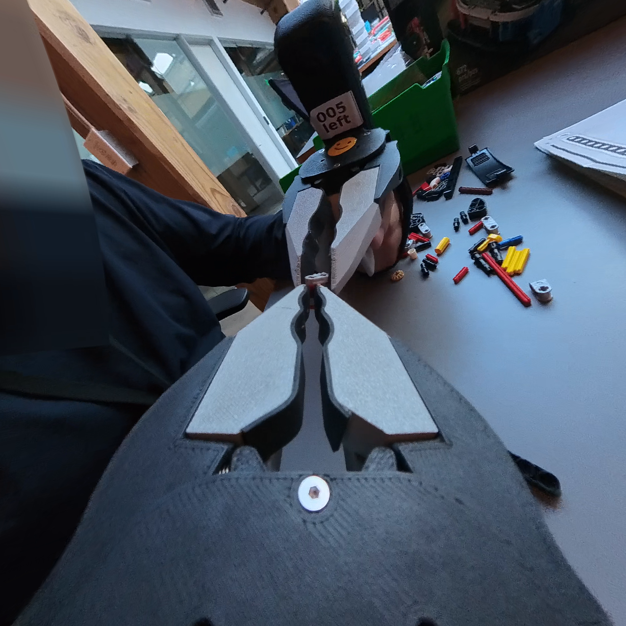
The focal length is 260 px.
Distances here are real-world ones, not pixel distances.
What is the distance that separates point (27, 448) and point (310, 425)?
21.3 cm

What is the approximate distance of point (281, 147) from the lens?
4813 millimetres

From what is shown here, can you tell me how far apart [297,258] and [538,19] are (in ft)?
1.873

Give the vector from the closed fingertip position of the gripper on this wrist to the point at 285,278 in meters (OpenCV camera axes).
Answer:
(-0.043, -0.039, 0.255)

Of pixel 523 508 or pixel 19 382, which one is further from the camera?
pixel 19 382

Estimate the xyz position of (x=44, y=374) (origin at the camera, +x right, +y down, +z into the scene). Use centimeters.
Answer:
(-22.7, 5.2, 22.2)

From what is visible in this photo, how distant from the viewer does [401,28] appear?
47.1cm

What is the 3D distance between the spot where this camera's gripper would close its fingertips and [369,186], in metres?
0.082

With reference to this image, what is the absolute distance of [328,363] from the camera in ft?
0.280

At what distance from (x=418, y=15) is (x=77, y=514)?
2.643 feet

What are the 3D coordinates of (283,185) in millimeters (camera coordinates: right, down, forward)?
(-53, -229, 470)

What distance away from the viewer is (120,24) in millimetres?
2665

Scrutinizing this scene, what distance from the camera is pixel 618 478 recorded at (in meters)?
0.104

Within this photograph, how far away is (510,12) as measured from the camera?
1.305ft

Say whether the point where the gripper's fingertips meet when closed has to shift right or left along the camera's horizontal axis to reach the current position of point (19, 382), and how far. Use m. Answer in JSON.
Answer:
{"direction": "left", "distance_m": 0.227}

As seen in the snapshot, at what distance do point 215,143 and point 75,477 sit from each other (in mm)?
4722

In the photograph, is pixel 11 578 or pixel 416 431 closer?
pixel 416 431

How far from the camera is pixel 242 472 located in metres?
0.056

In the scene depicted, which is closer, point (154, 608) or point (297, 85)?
point (154, 608)

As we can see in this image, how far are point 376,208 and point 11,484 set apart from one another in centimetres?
31.8

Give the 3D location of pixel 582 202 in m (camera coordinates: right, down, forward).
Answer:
(0.202, -0.083, 0.198)

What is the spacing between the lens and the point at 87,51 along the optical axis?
2.302 feet

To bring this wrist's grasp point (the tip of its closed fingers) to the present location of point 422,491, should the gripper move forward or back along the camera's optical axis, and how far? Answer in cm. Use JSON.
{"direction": "back", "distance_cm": 10.3}

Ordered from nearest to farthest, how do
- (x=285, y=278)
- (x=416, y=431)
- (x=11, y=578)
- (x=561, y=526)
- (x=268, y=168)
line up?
(x=416, y=431) → (x=561, y=526) → (x=11, y=578) → (x=285, y=278) → (x=268, y=168)

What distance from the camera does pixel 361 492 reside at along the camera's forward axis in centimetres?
5.0

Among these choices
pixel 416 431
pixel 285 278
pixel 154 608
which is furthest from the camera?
pixel 285 278

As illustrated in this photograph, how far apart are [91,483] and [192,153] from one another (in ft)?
3.363
